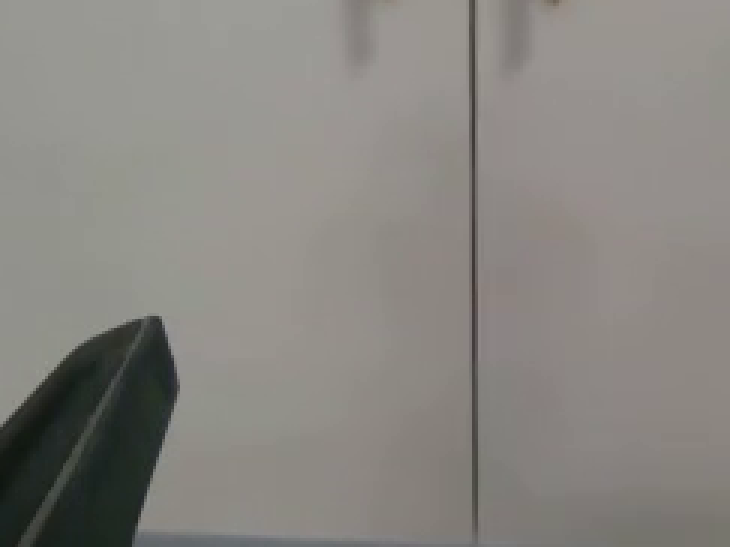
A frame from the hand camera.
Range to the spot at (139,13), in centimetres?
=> 54.1 cm
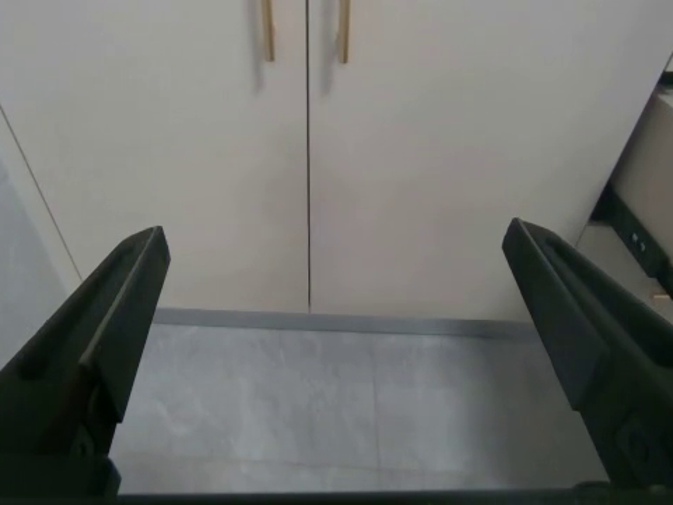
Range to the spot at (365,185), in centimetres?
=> 64.7 cm
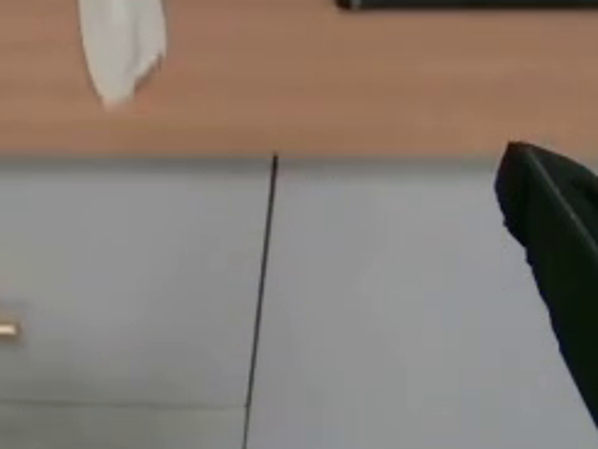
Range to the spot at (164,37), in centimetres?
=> 35.3 cm
